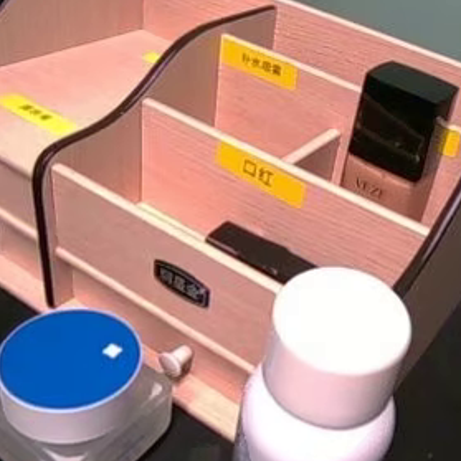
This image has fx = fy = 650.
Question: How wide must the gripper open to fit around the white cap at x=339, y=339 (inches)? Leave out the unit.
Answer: 1.3

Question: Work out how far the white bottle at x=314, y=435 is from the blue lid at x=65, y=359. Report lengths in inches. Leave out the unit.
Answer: 5.1

